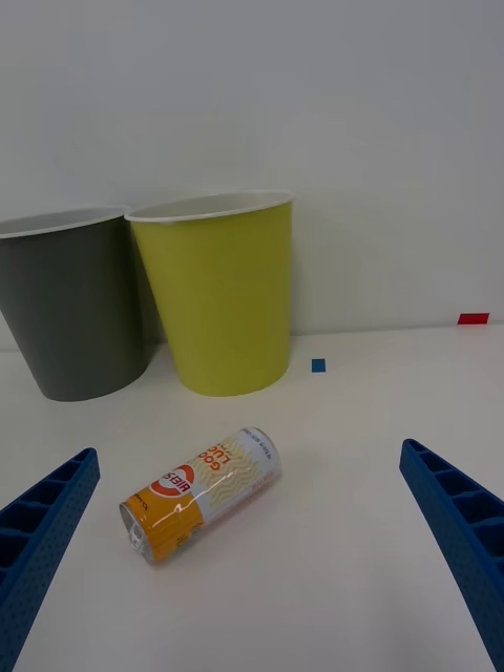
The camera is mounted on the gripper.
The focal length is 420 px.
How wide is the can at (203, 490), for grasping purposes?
approx. 5.2 cm
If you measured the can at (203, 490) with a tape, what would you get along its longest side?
approx. 13.8 cm
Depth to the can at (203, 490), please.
approx. 32.5 cm
